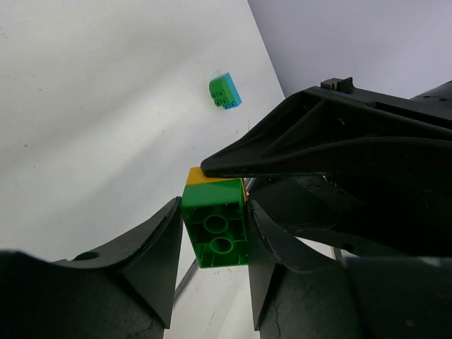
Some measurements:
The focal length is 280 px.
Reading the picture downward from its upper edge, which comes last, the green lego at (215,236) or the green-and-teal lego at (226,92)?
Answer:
the green lego
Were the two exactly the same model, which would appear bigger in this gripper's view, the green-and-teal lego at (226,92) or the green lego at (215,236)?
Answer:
the green lego
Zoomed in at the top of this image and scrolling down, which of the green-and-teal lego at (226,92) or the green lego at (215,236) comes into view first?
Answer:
the green-and-teal lego
